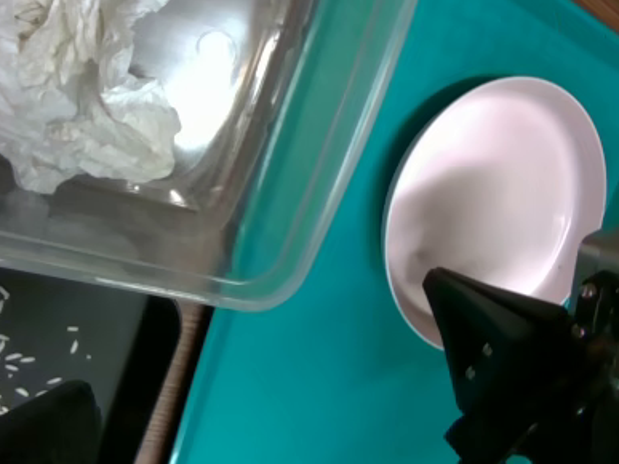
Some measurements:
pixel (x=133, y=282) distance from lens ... 7 inches
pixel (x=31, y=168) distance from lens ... 8 inches
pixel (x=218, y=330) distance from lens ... 12 inches
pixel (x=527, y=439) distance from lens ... 10 inches
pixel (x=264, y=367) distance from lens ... 12 inches
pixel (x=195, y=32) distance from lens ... 10 inches
